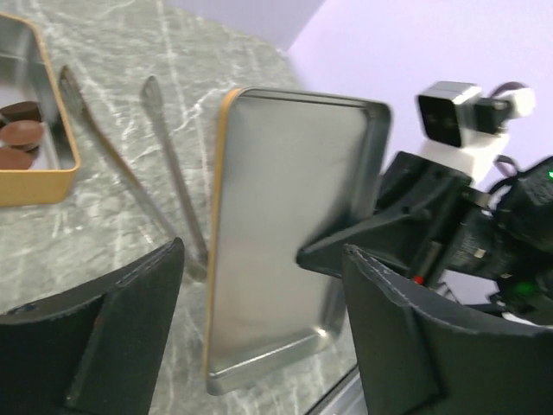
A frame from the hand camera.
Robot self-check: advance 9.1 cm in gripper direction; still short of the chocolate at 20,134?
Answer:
yes
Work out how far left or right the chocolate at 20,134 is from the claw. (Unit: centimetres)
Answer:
left: 22.7
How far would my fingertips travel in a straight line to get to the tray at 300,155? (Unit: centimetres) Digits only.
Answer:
7.1
